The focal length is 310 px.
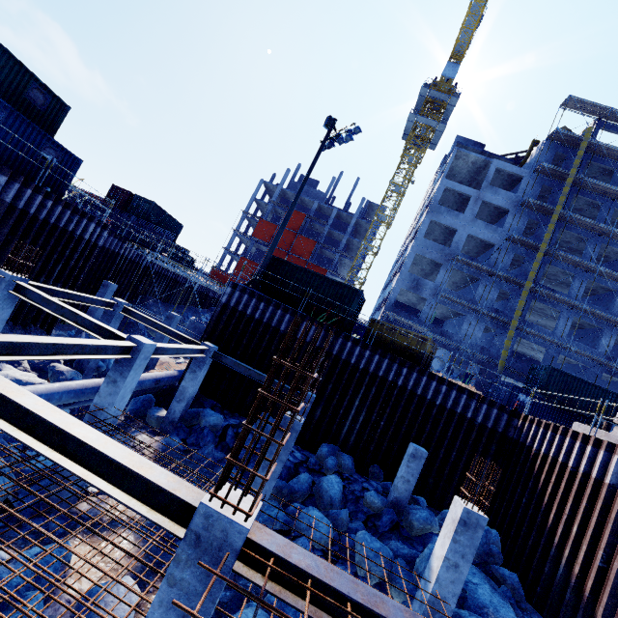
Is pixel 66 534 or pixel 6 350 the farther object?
pixel 66 534

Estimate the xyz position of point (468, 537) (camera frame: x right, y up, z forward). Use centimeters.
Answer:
(385, -550, 745)

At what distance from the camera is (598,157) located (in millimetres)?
31766

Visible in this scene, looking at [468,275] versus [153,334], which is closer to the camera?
[153,334]

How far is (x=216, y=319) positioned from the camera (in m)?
16.5

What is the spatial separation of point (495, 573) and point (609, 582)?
117 inches

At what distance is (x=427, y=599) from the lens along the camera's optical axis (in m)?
7.36

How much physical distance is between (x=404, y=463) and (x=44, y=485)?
12.1 metres

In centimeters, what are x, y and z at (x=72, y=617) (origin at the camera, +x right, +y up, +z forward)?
(-445, -582, 583)

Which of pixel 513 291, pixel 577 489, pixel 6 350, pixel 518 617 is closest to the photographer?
pixel 6 350

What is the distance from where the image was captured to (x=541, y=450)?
12602 mm

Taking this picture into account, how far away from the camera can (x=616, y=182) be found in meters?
31.2

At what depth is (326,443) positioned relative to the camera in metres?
15.0

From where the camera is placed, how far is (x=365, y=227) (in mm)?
60531

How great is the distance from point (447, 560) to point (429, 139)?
5406 cm

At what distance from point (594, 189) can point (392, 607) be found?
1639 inches

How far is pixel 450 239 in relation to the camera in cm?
3569

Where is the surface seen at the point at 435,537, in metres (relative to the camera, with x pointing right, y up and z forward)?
(4.59, -8.32, 11.26)

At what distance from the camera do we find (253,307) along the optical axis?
16469mm

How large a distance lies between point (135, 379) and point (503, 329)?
32016mm

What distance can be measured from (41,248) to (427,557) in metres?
20.3

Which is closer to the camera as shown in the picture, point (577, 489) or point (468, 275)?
point (577, 489)

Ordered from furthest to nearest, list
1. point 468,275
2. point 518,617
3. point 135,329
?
point 468,275
point 135,329
point 518,617
